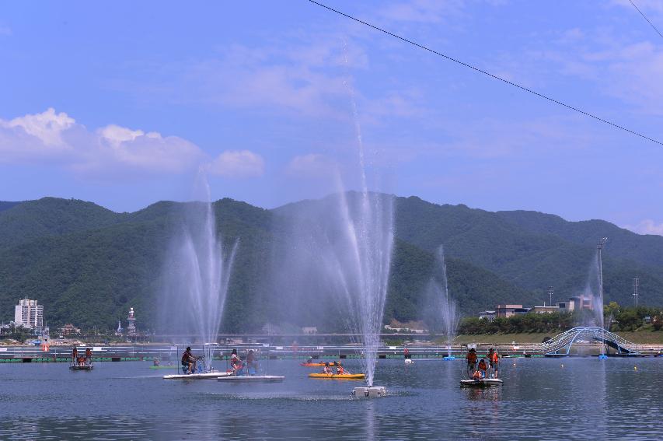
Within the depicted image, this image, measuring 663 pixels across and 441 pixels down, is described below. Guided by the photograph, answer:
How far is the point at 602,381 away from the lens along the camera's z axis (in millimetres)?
77562

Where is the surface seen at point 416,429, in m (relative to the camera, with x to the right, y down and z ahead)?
(3.68, 9.09, 39.56)

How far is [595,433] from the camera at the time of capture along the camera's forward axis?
3803cm

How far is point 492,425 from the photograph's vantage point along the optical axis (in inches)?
1620

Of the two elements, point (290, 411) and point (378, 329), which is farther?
point (378, 329)

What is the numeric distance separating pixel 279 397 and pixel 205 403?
5.86 metres

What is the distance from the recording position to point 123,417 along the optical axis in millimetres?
46062

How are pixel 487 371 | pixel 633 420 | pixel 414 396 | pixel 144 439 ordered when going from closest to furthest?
pixel 144 439 < pixel 633 420 < pixel 414 396 < pixel 487 371

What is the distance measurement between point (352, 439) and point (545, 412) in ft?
49.9

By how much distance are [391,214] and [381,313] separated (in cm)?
785

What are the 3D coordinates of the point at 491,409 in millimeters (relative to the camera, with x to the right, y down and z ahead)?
(8635, 10185, 49062)

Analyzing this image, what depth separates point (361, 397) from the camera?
56969 mm

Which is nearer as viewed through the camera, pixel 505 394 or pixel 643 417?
pixel 643 417

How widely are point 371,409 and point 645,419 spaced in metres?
14.0

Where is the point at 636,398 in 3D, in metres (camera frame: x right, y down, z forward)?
(19.37, 11.29, 57.69)

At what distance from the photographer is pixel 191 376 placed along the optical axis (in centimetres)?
7556

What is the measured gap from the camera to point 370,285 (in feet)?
215

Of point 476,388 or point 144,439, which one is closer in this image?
point 144,439

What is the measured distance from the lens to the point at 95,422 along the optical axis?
43.6 m

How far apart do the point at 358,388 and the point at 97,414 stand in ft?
57.6

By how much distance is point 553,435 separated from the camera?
37.5 m

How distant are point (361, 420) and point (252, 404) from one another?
11.0 meters

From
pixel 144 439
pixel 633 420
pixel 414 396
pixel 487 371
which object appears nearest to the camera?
pixel 144 439
